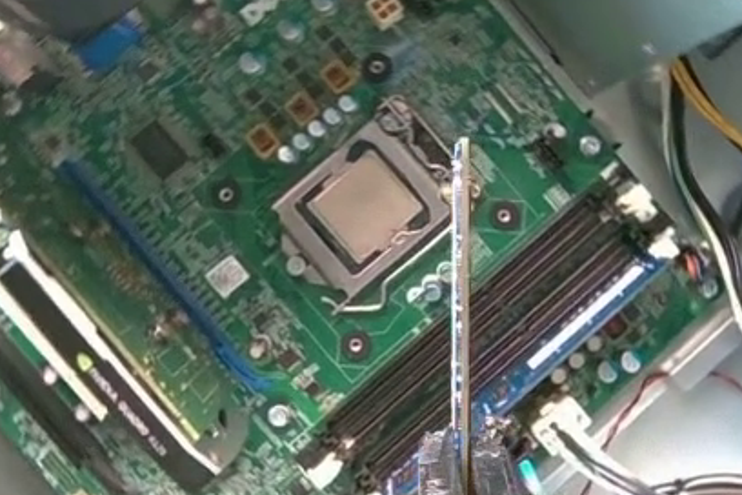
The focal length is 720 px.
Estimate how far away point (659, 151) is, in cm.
29.3
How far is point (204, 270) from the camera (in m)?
0.27
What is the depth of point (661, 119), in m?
0.29
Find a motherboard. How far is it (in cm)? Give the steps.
Pixel: (162, 235)
Edges: (0, 426), (495, 9)
Span in the image = sqrt((495 - 0)^2 + (426 - 9)^2) = 647 px
Real span ≈ 24.4 cm
Depth = focal length * real span / span in the image = 720 * 24.4 / 647 = 27.2 cm
